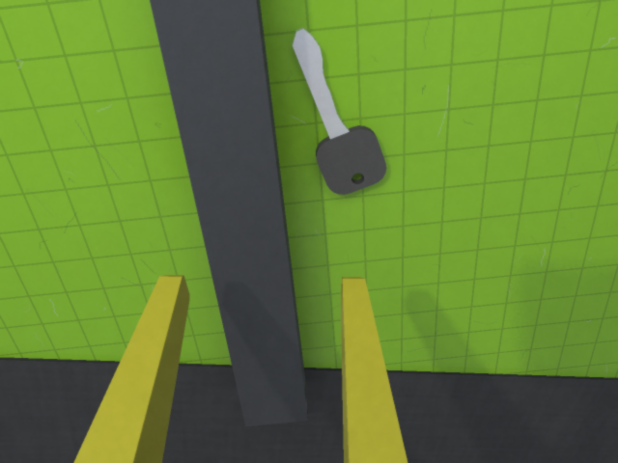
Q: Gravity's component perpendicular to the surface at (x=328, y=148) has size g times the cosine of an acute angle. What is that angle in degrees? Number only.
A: 1
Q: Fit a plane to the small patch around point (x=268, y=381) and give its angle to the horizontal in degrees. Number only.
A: 0
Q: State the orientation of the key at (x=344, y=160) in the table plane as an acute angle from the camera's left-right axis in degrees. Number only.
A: 68
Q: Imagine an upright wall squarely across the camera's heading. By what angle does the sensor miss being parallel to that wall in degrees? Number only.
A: 57
